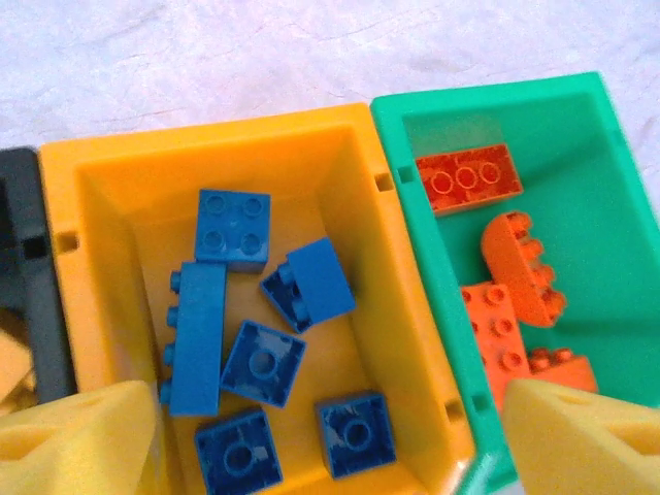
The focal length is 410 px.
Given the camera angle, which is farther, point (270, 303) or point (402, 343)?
point (270, 303)

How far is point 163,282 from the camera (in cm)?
20.3

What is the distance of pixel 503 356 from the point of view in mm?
184

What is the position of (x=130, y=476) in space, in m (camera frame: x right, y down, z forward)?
(-0.040, 0.048, 0.083)

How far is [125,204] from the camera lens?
0.173m

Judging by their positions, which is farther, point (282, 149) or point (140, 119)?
point (140, 119)

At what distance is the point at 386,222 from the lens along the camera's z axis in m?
0.154

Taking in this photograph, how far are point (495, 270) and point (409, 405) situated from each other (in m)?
0.096

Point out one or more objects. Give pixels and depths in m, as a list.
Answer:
- green bin [598,186]: 0.196 m
- black bin [21,268]: 0.125 m
- yellow bin [207,139]: 0.145 m

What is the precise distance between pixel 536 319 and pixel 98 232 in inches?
8.22

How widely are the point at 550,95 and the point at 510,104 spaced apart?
0.069ft

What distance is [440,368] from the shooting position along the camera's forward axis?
0.484 ft

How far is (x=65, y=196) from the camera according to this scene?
0.131 m

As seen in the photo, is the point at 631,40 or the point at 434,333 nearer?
the point at 434,333

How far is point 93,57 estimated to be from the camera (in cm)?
22.1

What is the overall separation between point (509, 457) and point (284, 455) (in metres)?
0.105

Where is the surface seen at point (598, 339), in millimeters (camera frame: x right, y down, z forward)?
(147, 49, 214)

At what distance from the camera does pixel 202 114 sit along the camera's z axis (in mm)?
228
